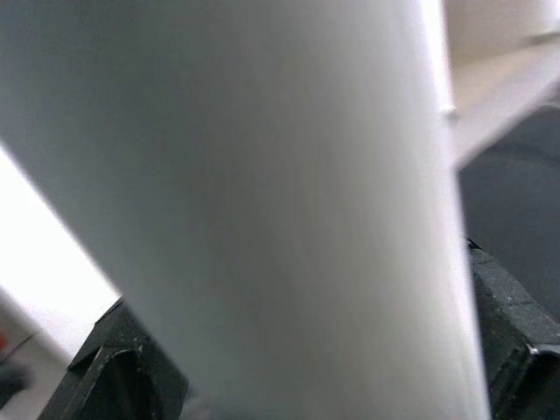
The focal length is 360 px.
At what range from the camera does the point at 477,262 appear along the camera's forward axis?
0.07 meters

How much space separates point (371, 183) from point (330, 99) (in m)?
0.01

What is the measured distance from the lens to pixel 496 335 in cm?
6.0

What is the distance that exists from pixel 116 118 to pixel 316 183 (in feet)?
0.08

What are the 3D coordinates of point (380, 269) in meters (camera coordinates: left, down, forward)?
(-0.013, 0.008, 0.046)

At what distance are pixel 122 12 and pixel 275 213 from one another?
2.6cm

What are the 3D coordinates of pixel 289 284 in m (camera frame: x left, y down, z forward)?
(-0.001, 0.009, 0.045)

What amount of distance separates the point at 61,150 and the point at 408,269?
4.7 cm

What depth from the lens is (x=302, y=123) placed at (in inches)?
1.54

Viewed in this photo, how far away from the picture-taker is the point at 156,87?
0.121 feet

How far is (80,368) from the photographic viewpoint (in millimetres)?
57

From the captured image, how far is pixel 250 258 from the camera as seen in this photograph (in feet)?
0.14

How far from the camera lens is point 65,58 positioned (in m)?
0.04

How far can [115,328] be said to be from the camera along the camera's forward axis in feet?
0.20

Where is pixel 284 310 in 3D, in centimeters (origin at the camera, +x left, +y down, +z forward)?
(-0.1, 1.3, 4.6)

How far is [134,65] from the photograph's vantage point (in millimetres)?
36

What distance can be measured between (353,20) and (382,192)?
20 mm
